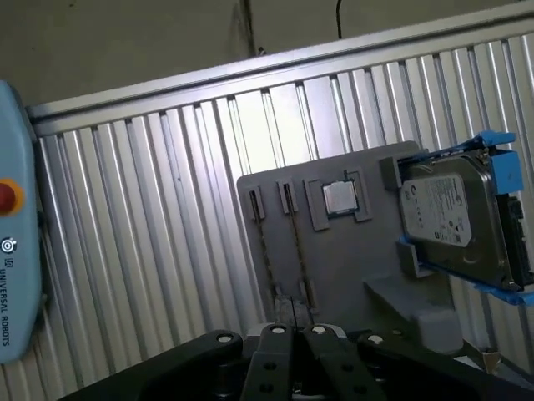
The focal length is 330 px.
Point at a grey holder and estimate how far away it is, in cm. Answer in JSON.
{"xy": [351, 267], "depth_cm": 36.7}
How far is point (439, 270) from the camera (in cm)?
30.8
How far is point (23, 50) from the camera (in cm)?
118.3
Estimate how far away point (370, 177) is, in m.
0.365
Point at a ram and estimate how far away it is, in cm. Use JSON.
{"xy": [264, 246], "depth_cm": 36.5}
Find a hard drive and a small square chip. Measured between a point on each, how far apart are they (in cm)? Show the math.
Hard drive: pixel (450, 212), depth ≈ 27.0 cm
Small square chip: pixel (339, 196), depth ≈ 35.4 cm
Difference in the image plane ≈ 7.5 cm
Depth difference = 35.4 − 27.0 = 8.4 cm
Total distance = √(difference in the image plane² + depth difference²) = √(7.5² + 8.4²) = 11.3 cm
